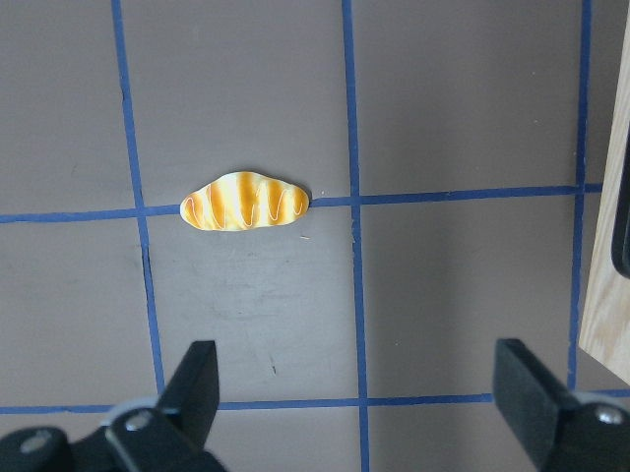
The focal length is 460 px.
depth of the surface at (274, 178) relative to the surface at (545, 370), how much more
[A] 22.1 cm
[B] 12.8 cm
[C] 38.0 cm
[C]
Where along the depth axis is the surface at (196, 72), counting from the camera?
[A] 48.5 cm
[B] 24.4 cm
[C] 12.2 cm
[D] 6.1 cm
[A]
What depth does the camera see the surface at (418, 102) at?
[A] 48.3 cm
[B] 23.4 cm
[A]
